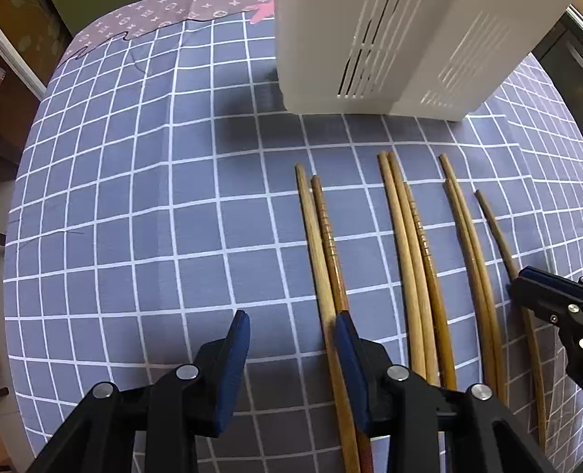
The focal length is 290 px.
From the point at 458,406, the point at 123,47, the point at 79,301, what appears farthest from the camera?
the point at 123,47

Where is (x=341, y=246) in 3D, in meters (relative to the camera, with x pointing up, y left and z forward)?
(-0.005, -0.026, 0.144)

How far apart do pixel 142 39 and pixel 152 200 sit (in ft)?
0.560

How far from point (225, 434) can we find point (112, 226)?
13.0cm

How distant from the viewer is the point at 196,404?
0.060 meters

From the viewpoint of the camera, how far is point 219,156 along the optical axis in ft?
0.504

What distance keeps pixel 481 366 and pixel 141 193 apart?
0.226 metres

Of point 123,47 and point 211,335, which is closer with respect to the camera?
point 211,335

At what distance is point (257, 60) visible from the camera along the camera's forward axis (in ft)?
0.574

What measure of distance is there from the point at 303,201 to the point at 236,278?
52 millimetres

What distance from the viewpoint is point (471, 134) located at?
0.170 m

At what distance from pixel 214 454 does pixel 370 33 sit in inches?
8.57

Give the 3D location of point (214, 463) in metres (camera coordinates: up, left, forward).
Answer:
(-0.119, 0.041, 0.111)

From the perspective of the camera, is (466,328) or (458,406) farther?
(466,328)

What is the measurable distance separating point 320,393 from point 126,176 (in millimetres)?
163

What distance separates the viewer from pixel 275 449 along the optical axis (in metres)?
0.116

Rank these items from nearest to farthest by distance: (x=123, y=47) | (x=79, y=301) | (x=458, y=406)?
(x=458, y=406)
(x=79, y=301)
(x=123, y=47)

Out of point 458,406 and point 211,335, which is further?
point 211,335

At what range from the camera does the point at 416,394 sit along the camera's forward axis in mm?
63

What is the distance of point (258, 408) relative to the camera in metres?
0.122

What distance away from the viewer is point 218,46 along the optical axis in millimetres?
179

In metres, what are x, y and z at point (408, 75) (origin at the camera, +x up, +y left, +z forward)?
(0.087, -0.063, 0.126)

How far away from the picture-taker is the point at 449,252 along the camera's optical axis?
0.147 m
